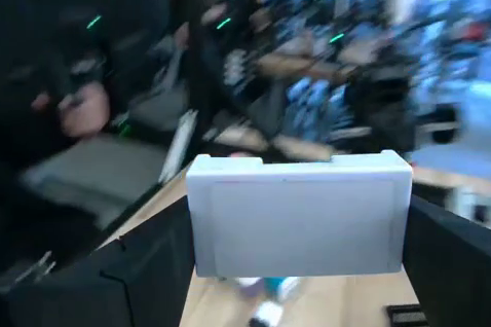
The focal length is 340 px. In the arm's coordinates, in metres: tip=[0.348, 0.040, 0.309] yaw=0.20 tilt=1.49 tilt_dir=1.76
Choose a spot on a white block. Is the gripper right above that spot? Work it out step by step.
White block: pixel (294, 219)
Spot straight below the gripper: below the image
Gap right in the image ≈ -0.003 m
Gap up in the image ≈ -0.011 m, ignoring height (the point only appears above the landing spot because of the viewpoint)
Image right, in the arm's axes = (cos(yaw), sin(yaw)) = (cos(0.20), sin(0.20)) = (0.980, 0.199)
Image up, in the arm's axes = (-sin(yaw), cos(yaw)) = (-0.199, 0.980)
Move = gap right × image right + gap up × image up = -0.003 × (0.980, 0.199) + (-0.011) × (-0.199, 0.980) = (-0.001, -0.011) m
New position = tip + move = (0.348, 0.040) + (-0.001, -0.011) = (0.347, 0.029) m
Length of the move = √((-0.001)² + (-0.011)²) = 0.011 m
Lined up (within 0.02 m)? 0.011 < 0.02, so yes
